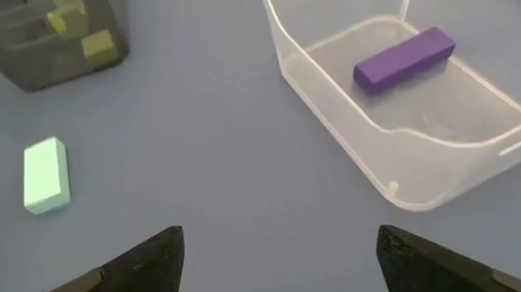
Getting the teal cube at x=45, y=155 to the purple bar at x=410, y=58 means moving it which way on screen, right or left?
Right

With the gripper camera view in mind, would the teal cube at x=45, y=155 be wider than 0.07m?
No

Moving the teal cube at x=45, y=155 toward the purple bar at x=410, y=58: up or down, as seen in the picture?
Up

